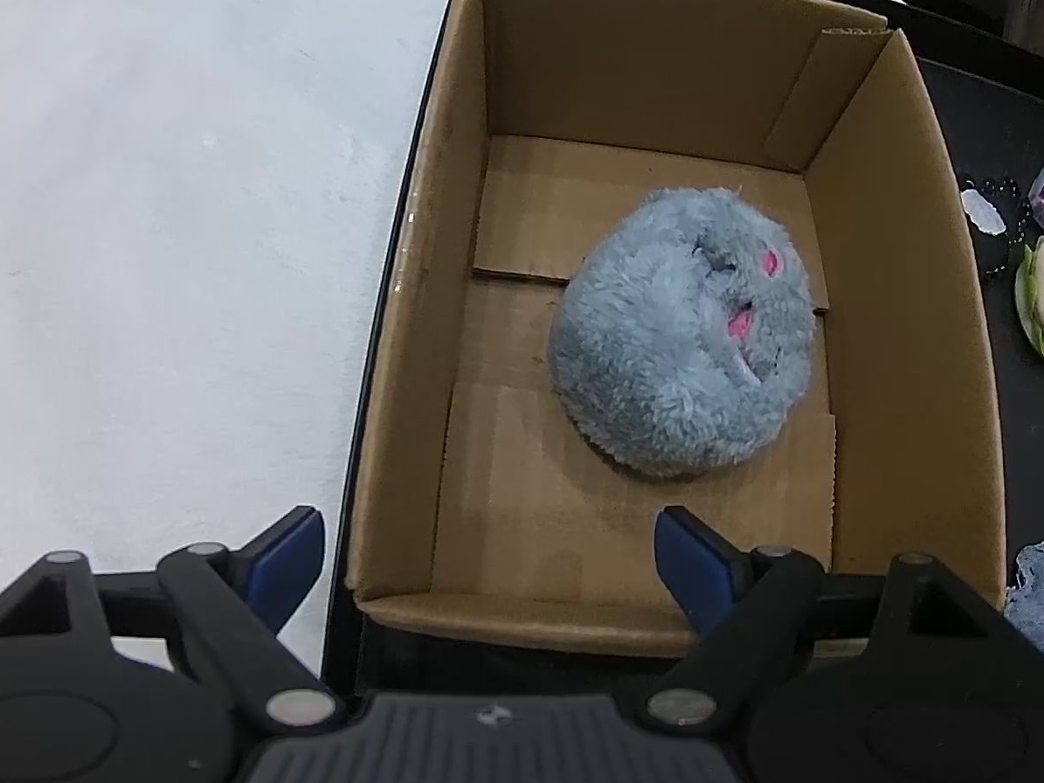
the white fleecy cover/the grey furry plush closer to camera	the grey furry plush
the open cardboard box depth	17.2 cm
object width the grey furry plush	7.2 cm
